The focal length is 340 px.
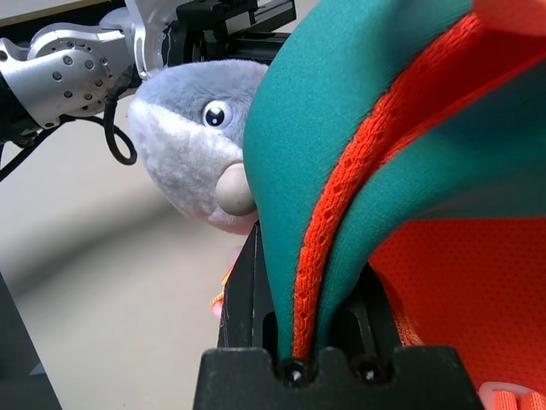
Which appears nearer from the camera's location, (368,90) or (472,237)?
(368,90)

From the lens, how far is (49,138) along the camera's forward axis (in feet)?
1.429

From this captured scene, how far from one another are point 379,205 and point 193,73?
7.6 centimetres

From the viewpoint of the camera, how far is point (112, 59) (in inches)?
8.30

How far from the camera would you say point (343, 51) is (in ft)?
0.207

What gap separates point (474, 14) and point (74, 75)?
0.220m

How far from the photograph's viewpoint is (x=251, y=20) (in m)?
0.200

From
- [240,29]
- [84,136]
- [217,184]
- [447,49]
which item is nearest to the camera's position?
[447,49]

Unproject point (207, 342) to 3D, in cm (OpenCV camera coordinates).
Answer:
(-4.3, 10.0, 24.1)

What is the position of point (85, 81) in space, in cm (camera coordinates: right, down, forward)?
(-11.4, -7.7, 21.0)

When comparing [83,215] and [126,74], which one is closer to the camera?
[126,74]

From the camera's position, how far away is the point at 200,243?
30.4 cm

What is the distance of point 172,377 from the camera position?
225 mm

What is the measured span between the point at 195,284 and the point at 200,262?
0.85 inches

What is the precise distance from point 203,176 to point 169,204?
24.5cm

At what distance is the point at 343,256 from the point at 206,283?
22.4 cm

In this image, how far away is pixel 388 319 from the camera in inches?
2.89

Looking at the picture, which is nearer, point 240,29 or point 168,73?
point 168,73

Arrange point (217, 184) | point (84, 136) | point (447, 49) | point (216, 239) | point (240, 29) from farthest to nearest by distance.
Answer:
point (84, 136) > point (216, 239) > point (240, 29) > point (217, 184) > point (447, 49)

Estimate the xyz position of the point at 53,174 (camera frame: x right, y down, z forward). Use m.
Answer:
(-0.246, -0.033, 0.383)

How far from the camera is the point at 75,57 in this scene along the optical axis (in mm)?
202

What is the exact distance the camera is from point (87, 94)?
0.216 meters
